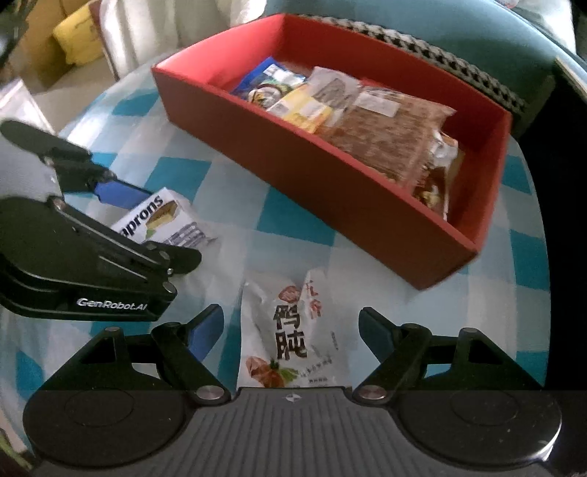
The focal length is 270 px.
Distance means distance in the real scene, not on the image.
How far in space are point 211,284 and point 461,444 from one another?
0.544ft

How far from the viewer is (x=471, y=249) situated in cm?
11.5

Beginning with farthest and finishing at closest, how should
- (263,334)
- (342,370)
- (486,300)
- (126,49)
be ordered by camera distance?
(126,49), (486,300), (263,334), (342,370)

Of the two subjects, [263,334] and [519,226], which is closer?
[263,334]

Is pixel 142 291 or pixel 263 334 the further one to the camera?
pixel 263 334

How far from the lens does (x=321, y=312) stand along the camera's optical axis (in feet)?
0.49

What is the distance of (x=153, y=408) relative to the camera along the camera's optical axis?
47 mm

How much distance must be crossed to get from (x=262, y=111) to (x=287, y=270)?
0.340 feet

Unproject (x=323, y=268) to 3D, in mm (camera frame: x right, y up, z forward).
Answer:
(21, -14, 184)

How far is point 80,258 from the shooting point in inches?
3.02

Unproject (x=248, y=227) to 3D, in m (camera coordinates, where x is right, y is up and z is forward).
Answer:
(-0.031, 0.014, 0.196)

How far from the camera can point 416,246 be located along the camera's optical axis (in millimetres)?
144

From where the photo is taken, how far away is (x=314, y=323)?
0.481 ft

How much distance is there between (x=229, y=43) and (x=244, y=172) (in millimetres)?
159

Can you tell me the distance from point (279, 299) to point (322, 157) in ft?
0.27

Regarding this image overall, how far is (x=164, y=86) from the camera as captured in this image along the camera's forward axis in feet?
0.63

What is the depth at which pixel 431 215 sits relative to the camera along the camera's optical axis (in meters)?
0.12

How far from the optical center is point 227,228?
195 millimetres

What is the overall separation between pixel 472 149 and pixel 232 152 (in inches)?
9.50

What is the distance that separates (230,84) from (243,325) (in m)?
0.26

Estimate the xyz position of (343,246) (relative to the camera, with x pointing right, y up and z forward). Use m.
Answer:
(0.037, 0.001, 0.190)

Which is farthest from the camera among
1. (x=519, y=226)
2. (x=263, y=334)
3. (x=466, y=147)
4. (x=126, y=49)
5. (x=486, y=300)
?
(x=126, y=49)

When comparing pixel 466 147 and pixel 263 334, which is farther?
pixel 466 147
